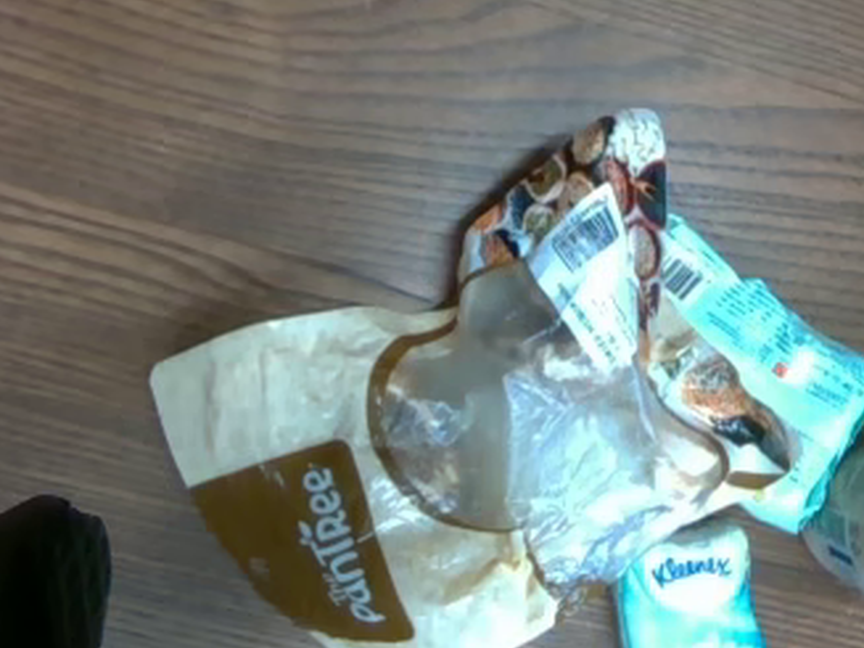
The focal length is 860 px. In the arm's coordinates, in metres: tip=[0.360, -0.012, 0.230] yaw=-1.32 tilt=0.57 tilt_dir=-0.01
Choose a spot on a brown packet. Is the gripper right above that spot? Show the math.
Brown packet: at (439, 461)
Spot straight below the gripper: (406, 401)
Offset right in the picture: about 0.012 m
Offset up in the picture: about -0.019 m
Picture right, in the arm's axes = (cos(yaw), sin(yaw)) = (cos(-1.32), sin(-1.32)) = (0.248, -0.969)
Picture up, in the arm's axes = (-sin(yaw), cos(yaw)) = (0.969, 0.248)
Move = offset right * picture right + offset up * picture up = 0.012 * (0.248, -0.969) + (-0.019) * (0.969, 0.248) = (-0.015, -0.016) m
New position = tip + move = (0.360, -0.012) + (-0.015, -0.016) = (0.345, -0.028) m
Length of the move = sqrt((-0.015)^2 + (-0.016)^2) = 0.022 m
Lined up (within 0.02 m)? 0.022 >= 0.02, so no
